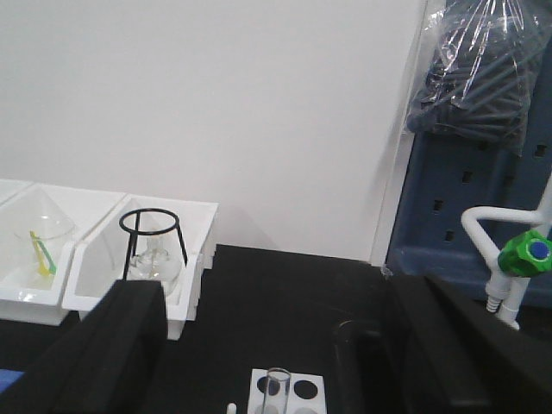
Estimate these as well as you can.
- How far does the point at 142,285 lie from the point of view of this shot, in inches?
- Around 4.0 in.
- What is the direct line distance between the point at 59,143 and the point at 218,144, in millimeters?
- Around 281 mm.
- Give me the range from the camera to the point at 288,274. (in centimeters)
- Around 74.7 cm.
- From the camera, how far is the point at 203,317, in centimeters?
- Around 62.1 cm.
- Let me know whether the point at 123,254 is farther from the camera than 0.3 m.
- Yes.
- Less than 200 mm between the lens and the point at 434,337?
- Yes.
